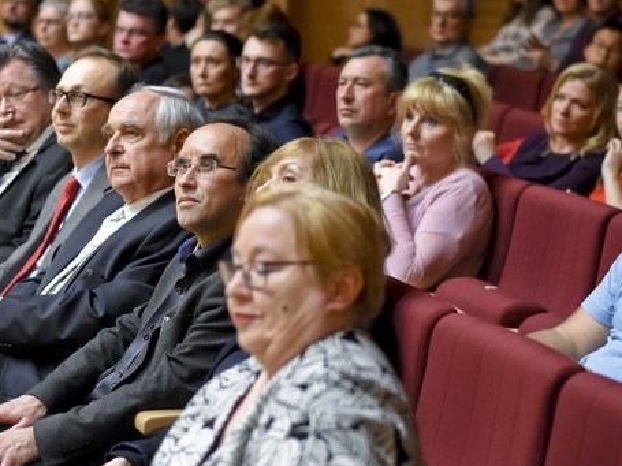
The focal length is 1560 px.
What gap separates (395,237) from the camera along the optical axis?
4.12 metres

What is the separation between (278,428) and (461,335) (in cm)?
63

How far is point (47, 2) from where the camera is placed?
749cm

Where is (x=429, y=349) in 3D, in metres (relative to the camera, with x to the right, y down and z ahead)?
(0.19, 0.19, 2.54)

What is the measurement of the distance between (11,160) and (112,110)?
1.04 m

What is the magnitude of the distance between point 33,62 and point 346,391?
279cm

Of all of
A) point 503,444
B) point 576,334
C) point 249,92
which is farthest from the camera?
point 249,92

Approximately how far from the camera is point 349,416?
73.0 inches

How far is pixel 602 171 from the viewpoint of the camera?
4.96m

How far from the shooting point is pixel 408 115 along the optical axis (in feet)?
14.1

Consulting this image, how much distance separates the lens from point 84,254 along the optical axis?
11.9 feet

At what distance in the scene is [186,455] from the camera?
2080 mm

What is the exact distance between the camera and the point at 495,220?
4.24 meters

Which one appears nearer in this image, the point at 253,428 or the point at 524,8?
the point at 253,428

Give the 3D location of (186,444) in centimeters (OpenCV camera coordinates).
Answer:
(-17, 29, 210)

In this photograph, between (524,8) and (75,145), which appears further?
(524,8)

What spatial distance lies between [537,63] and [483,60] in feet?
1.39

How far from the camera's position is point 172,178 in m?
3.60

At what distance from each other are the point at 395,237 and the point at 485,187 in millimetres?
280

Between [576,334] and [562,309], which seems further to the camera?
[562,309]

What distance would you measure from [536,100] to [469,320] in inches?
186

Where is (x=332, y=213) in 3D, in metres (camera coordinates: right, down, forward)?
(0.03, -0.02, 2.00)

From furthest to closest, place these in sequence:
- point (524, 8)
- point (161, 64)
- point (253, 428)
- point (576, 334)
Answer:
point (524, 8) > point (161, 64) > point (576, 334) > point (253, 428)
